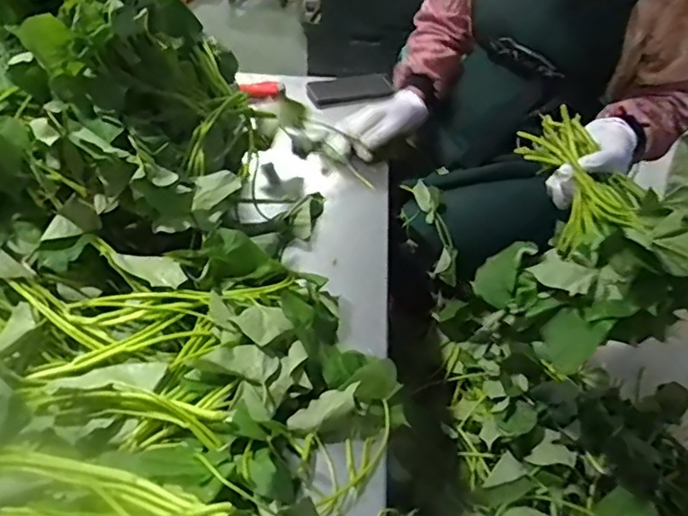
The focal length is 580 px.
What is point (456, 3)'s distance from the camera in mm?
1021

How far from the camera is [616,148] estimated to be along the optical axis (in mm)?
692

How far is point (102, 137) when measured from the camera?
55.3 cm

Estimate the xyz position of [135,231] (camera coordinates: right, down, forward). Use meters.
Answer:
(-0.225, -0.029, 0.620)

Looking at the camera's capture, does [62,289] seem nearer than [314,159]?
Yes

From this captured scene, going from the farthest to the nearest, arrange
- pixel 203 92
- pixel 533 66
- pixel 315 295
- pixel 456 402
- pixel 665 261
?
pixel 533 66 > pixel 456 402 > pixel 203 92 > pixel 315 295 > pixel 665 261

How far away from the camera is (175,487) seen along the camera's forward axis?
0.42 metres

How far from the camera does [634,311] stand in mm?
563

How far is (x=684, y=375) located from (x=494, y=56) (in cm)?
59.8

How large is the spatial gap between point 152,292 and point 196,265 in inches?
2.06

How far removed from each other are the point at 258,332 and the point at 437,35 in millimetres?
731

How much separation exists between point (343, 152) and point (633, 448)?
0.60 metres

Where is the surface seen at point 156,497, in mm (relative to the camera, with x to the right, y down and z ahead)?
(-135, 172, 414)

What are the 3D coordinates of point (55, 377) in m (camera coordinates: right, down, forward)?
(-0.267, 0.110, 0.529)

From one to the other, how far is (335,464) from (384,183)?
0.48 m

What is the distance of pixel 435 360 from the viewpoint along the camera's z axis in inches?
34.39

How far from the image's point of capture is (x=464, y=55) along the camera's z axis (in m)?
1.10

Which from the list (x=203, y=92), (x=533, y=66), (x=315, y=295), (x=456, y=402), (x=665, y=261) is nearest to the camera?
(x=665, y=261)

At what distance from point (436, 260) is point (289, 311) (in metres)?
0.38

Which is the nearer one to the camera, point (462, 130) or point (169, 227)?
point (169, 227)

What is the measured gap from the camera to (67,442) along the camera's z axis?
18.10 inches

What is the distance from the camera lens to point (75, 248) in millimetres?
591
